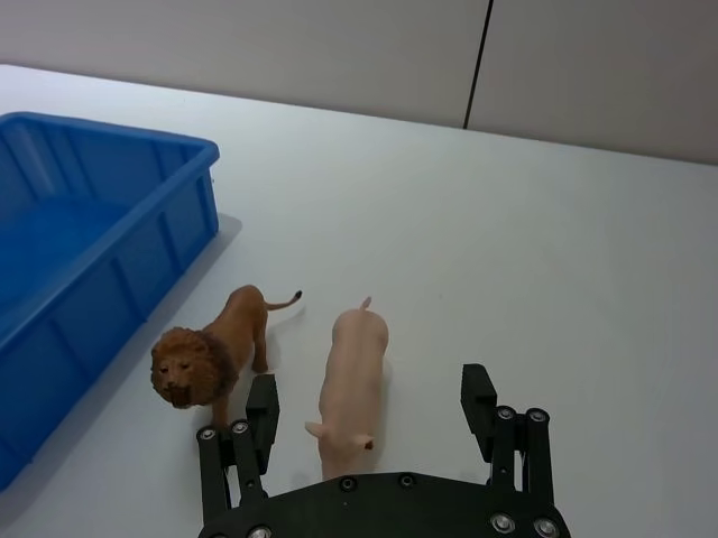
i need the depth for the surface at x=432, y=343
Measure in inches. 11.1
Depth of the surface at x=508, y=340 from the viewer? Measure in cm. 28.7
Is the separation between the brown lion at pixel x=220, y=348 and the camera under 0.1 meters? Nope.
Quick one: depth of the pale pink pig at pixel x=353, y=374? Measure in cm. 20.9
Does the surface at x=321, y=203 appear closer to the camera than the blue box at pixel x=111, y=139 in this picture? Nope.
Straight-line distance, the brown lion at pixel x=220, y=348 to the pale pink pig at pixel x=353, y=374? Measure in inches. 2.5
